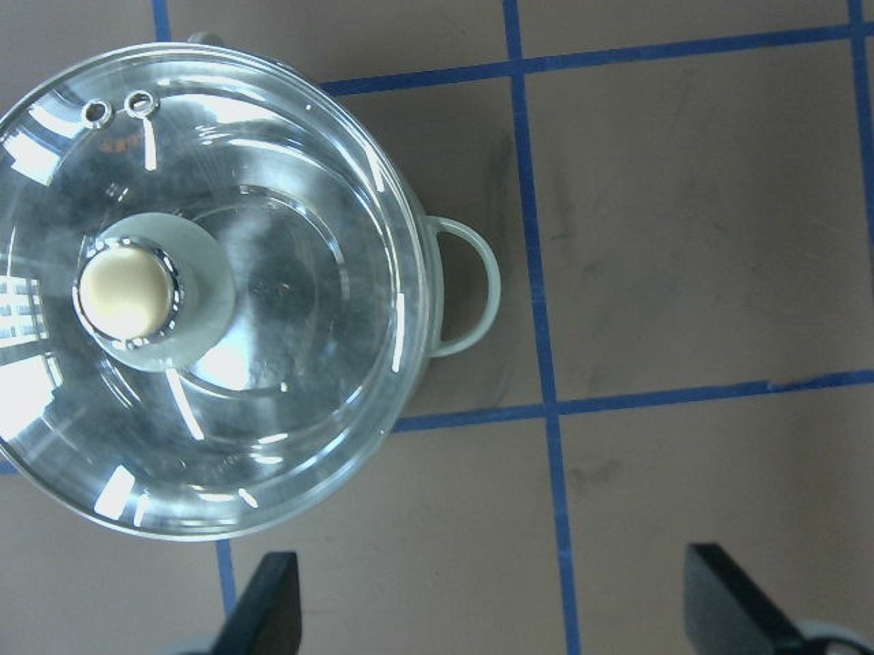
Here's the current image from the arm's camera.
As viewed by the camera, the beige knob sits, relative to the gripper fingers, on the left.
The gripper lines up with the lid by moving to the left.
